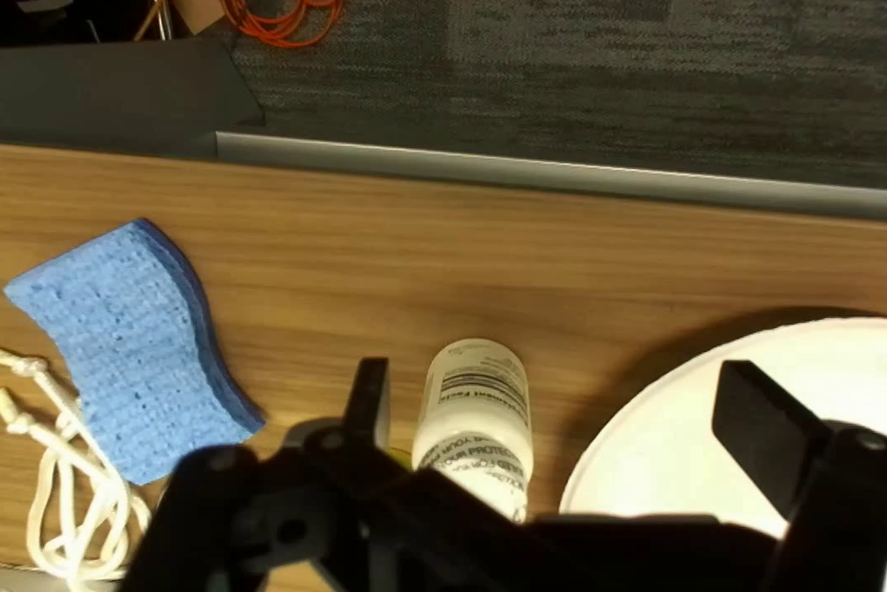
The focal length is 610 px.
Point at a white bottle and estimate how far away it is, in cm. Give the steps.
Pixel: (479, 392)
Endpoints: (419, 418), (532, 434)
Span in the image = sqrt((532 - 419)^2 + (434 - 418)^2) = 114 px
Physical span ≈ 4.1 cm
Distance = focal length * physical span / span in the image = 610 * 4.1 / 114 = 21.9 cm
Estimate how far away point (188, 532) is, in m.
0.09
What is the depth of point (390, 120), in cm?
131.2
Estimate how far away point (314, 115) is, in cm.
132.5
